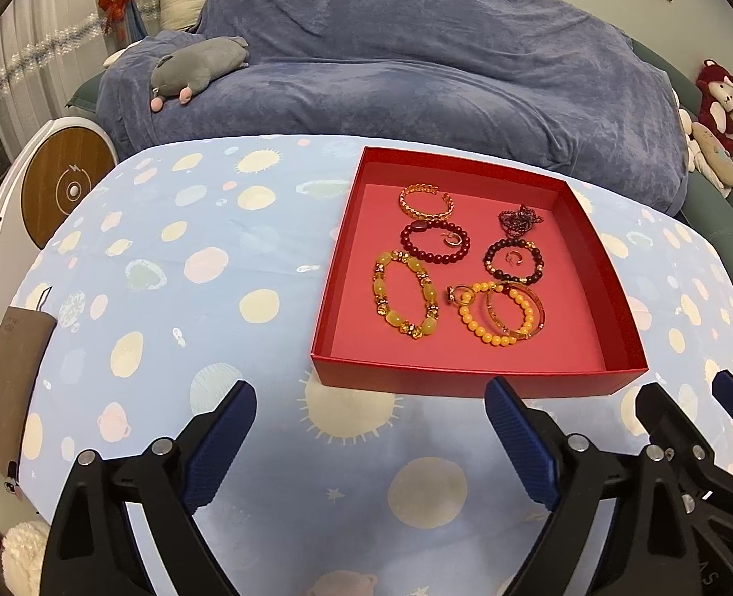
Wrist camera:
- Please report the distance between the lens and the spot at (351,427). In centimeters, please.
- 18.9 cm
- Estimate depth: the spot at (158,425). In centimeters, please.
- 17.7 cm
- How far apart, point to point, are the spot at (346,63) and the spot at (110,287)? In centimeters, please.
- 104.8 cm
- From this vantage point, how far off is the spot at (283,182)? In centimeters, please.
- 34.6 cm
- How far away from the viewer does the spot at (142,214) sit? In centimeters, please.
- 32.1 cm
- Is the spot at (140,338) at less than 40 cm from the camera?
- yes
